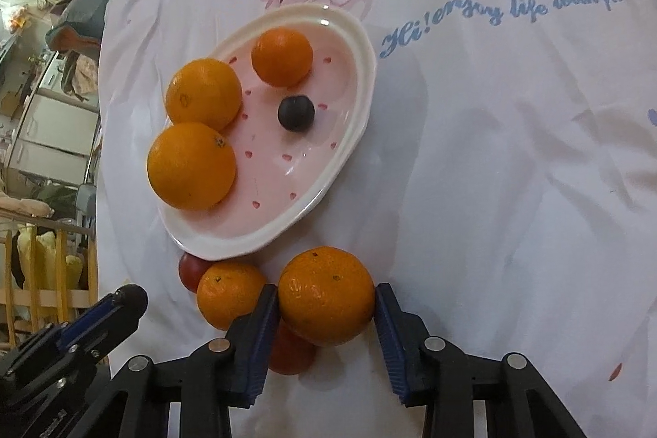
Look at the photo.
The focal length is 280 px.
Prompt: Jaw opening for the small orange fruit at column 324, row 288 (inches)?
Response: 1.6

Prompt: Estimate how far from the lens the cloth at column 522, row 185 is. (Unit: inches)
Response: 4.2

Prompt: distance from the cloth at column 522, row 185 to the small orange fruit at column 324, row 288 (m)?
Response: 0.100

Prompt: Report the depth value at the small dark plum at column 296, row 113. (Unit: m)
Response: 0.160

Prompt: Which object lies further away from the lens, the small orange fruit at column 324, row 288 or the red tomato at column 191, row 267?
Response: red tomato

